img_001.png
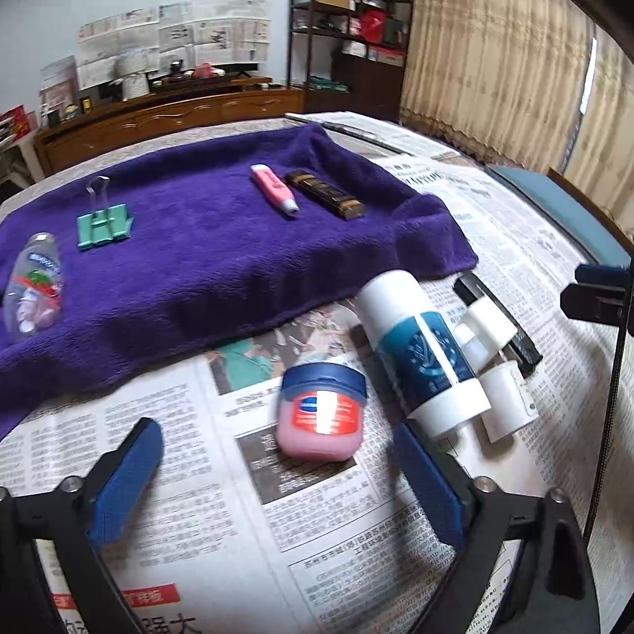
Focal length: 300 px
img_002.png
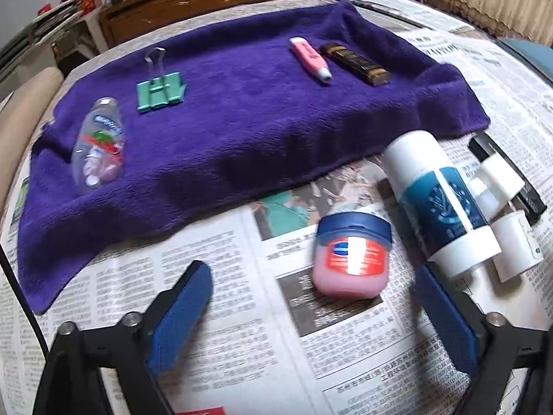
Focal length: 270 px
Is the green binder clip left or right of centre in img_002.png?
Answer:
Left.
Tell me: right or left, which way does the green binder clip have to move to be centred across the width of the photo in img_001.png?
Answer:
Right.
